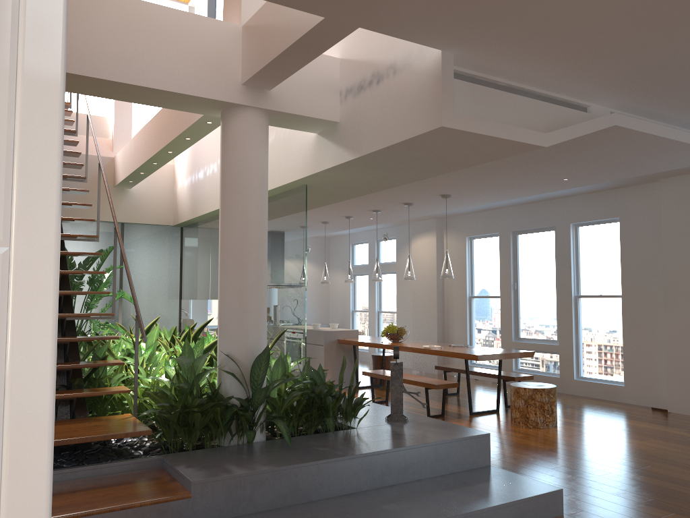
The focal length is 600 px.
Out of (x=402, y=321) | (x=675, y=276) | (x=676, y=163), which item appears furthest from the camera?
(x=402, y=321)

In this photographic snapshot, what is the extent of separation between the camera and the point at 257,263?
3.97 m

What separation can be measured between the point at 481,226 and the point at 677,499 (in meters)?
6.20

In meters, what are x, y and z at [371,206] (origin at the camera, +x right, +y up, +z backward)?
(0.36, 0.70, -7.99)

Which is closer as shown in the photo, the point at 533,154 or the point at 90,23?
the point at 90,23

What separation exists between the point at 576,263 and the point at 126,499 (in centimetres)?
692

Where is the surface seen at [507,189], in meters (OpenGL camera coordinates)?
(1.83, 0.78, -6.76)

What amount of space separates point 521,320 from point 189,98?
6.65 m

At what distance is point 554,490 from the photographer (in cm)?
358

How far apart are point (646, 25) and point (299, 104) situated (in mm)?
2175

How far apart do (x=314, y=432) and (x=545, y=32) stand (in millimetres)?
2980

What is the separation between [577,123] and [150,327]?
15.3 feet

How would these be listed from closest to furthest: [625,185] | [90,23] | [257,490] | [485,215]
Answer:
[257,490]
[90,23]
[625,185]
[485,215]

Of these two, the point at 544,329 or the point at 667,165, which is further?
the point at 544,329

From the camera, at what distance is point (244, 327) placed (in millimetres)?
3900

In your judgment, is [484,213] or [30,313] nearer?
[30,313]

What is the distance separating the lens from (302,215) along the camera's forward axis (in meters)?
5.12

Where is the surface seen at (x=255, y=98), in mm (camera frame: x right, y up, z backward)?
(-603, 1077, -4005)

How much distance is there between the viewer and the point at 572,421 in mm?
6316

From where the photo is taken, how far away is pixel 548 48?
3.38m

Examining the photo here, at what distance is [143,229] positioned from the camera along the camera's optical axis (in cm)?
785

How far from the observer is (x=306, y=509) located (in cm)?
324

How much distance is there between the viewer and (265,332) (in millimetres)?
4029
